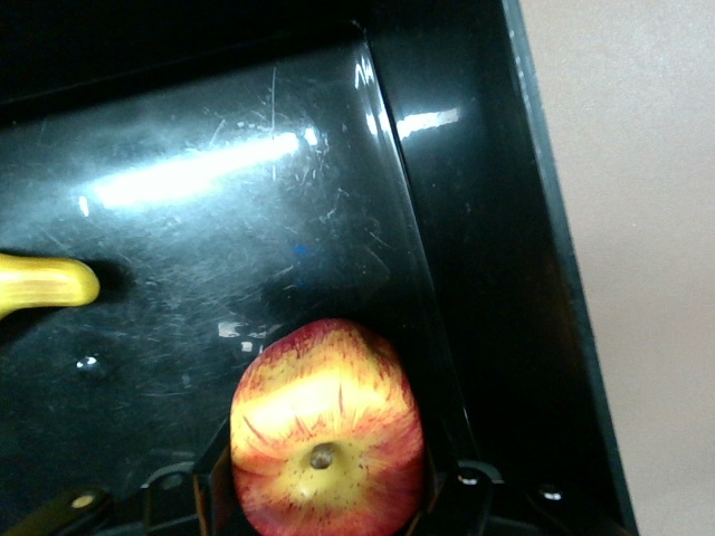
depth from camera for the apple Answer: 0.131 metres
